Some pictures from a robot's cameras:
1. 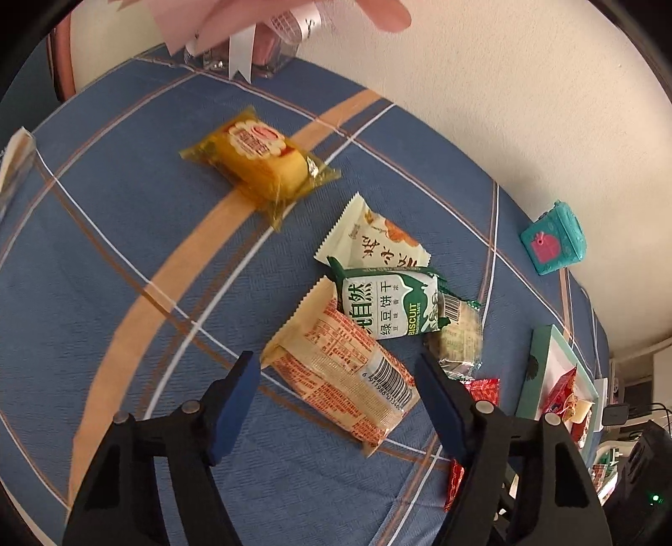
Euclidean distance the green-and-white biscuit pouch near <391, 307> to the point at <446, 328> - 5.7 centimeters
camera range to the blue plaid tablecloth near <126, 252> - 13.7 centimeters
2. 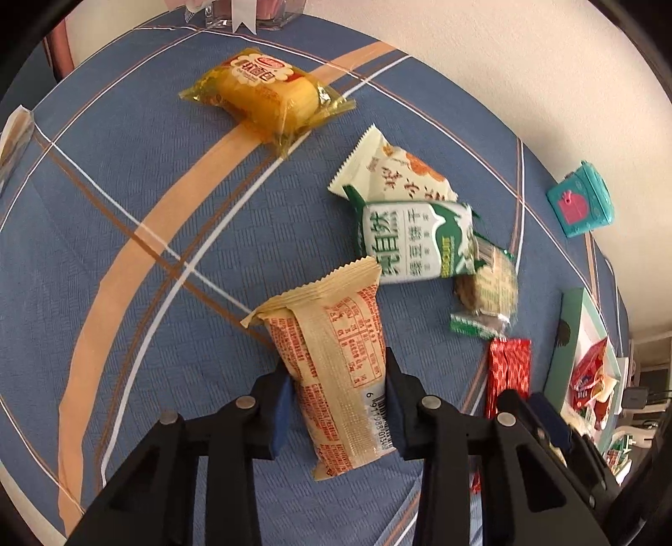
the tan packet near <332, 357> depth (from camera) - 9.6 centimeters
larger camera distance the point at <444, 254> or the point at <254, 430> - The point at <444, 254>
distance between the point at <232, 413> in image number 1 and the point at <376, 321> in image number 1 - 10.1 centimeters
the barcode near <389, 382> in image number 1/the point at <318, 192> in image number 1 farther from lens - The point at <318, 192> in image number 1
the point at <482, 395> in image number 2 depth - 15.3 centimeters
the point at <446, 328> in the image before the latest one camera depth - 17.7 centimeters
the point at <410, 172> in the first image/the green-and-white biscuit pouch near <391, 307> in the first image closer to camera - The green-and-white biscuit pouch near <391, 307> in the first image
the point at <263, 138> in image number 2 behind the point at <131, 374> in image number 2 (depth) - 4.8 centimeters
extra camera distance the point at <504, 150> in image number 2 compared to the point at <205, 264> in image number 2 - 10.3 centimeters
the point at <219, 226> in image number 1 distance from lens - 16.7 centimeters
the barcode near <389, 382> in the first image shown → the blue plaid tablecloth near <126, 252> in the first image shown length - 19.3 centimeters
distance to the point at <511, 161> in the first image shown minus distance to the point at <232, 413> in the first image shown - 21.1 centimeters
